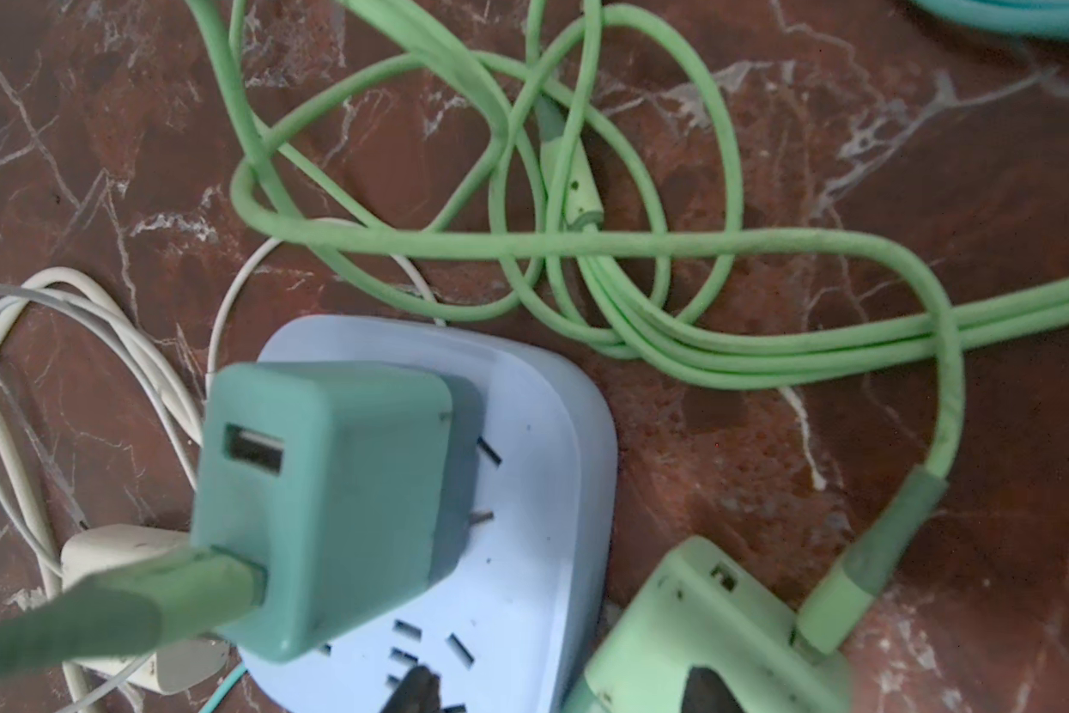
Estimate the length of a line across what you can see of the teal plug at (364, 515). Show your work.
True size ≈ 5.0 cm
Edges: (197, 500), (464, 525)
Apparent size = √((464 - 197)² + (525 - 500)²) = 268 px
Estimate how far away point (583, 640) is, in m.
0.13
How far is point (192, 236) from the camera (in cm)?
22.0
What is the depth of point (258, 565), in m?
0.09
